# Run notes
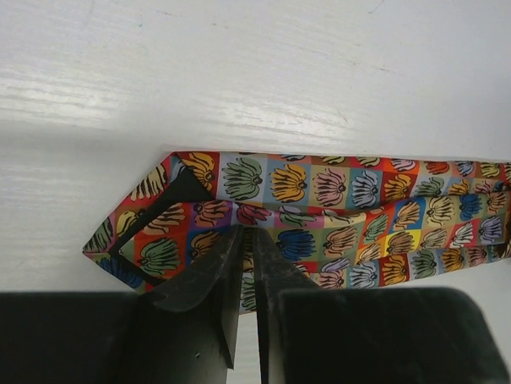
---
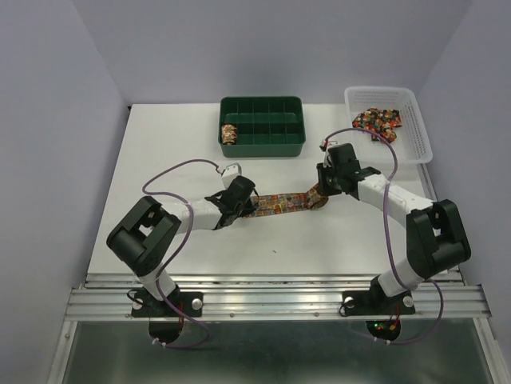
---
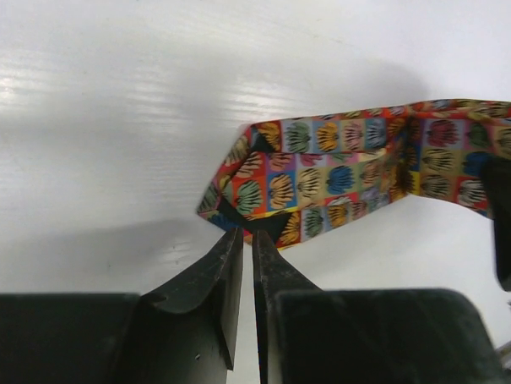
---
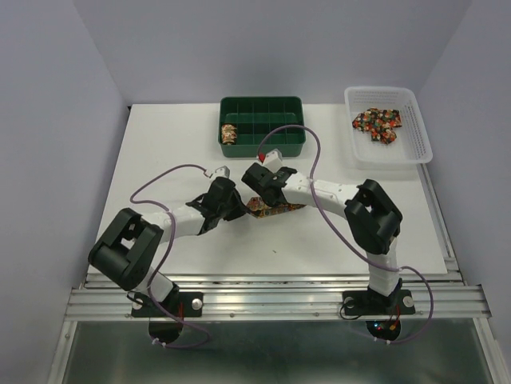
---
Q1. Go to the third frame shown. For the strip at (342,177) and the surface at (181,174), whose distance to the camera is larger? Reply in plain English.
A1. Depth comparison of the strip at (342,177) and the surface at (181,174): the farther is the strip at (342,177).

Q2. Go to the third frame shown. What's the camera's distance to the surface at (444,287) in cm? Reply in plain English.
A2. The camera depth at the surface at (444,287) is 32.2 cm.

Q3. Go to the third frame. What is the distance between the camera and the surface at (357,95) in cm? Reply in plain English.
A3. The camera sees the surface at (357,95) at a depth of 21.3 cm.

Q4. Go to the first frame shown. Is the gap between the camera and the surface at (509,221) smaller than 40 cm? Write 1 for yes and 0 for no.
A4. 1

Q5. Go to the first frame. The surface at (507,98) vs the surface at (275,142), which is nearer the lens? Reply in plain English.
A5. Between the surface at (507,98) and the surface at (275,142), the one that comes first in depth is the surface at (275,142).

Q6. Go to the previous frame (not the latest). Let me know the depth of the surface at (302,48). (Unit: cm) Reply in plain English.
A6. The estimated depth of the surface at (302,48) from the camera is 18.5 cm.

